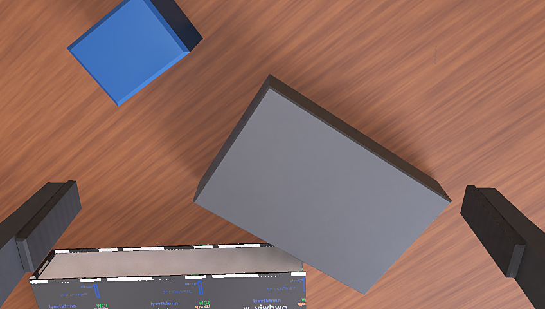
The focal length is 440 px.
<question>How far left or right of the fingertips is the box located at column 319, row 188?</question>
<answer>2.1 cm to the right</answer>
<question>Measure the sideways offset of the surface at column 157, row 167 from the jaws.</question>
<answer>5.6 cm to the left</answer>
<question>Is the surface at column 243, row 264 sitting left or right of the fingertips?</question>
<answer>left</answer>
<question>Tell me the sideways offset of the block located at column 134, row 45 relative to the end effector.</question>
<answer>4.9 cm to the left</answer>
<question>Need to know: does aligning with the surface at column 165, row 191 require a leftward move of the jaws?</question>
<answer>yes</answer>
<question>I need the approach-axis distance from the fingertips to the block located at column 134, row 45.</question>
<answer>5.1 cm</answer>
